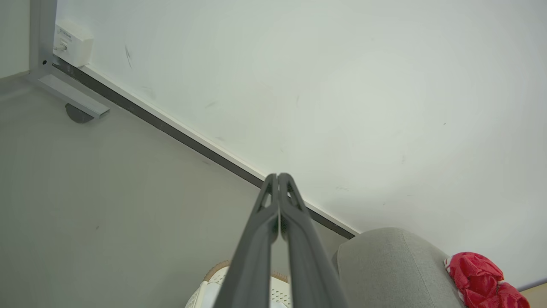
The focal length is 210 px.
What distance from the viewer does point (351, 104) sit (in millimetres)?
622

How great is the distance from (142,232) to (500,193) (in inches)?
48.26

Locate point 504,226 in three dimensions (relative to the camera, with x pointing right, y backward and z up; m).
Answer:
(1.016, -0.861, -0.280)

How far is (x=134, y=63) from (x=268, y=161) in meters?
0.512

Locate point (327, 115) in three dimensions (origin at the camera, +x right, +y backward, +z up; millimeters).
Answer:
(167, -648, 147)

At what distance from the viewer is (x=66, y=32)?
0.513 metres

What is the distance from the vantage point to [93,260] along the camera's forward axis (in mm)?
402

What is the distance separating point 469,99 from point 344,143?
37.1 centimetres

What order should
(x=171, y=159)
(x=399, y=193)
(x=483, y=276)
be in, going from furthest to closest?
(x=399, y=193), (x=171, y=159), (x=483, y=276)

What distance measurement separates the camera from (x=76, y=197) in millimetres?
448

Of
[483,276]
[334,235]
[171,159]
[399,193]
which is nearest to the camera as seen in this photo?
[483,276]

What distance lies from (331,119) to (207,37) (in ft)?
1.388

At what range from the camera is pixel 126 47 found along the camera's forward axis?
57.2 centimetres

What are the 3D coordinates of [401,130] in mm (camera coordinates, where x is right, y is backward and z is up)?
(403, -656, 104)

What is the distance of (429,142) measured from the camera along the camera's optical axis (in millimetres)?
673

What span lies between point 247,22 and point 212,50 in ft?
0.395

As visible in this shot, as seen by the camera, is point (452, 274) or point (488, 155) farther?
point (488, 155)

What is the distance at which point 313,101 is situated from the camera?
62.5 cm

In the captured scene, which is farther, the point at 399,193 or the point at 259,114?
the point at 399,193

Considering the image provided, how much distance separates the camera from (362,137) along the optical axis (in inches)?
26.89

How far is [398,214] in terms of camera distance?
34.55 inches

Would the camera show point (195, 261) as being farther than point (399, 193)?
No

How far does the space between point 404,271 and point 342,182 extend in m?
0.357
